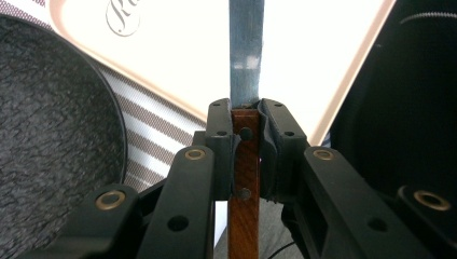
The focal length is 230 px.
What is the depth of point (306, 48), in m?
0.232
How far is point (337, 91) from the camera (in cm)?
23.4
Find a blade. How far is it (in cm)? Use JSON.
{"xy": [243, 68], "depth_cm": 9.8}
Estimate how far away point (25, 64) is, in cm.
18.4
